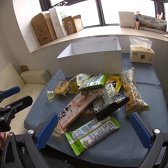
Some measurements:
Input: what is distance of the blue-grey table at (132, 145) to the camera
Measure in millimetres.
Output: 160 millimetres
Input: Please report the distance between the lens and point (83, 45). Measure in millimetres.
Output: 508 millimetres
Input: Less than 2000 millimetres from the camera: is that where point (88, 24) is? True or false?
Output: true
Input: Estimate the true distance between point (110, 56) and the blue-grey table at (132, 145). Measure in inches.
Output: 12.6 inches
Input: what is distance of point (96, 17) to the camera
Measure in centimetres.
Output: 83.8 centimetres
